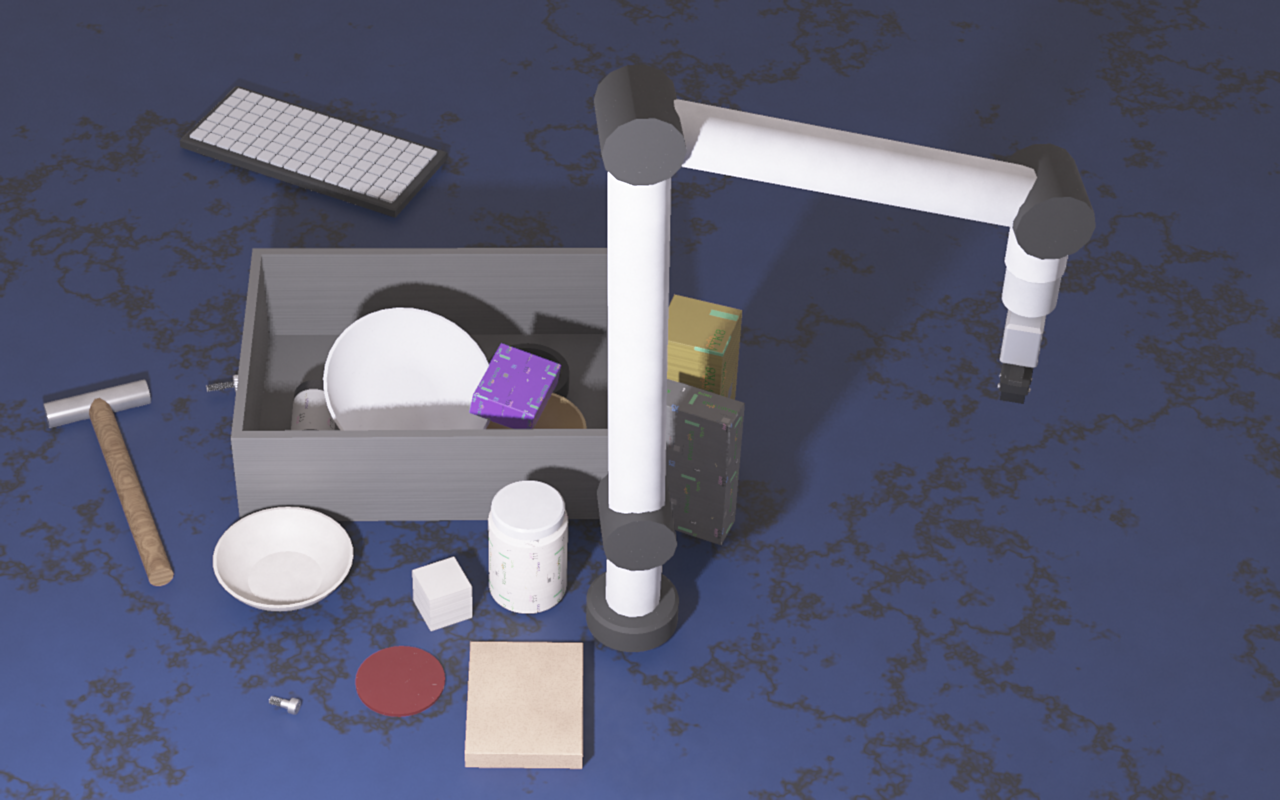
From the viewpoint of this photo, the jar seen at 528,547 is 2.37 m away.
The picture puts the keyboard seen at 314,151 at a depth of 2.97 m.
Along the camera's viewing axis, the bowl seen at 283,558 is 2.48 m out.
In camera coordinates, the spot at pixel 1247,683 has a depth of 2.40 m.
